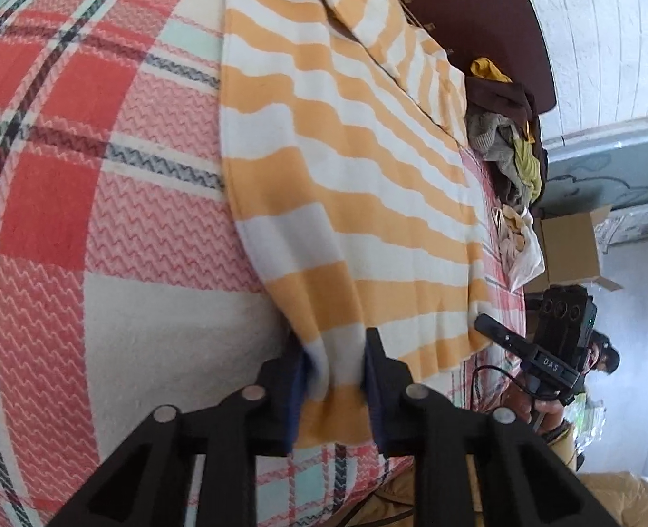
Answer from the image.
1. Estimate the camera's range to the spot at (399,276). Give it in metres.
~0.184 m
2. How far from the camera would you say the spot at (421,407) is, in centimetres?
~7.1 cm
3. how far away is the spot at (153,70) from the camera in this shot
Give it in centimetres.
~8.7 cm
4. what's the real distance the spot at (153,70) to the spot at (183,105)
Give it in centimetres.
~2.3 cm
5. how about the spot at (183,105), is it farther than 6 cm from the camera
yes
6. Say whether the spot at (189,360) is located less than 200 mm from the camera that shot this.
yes
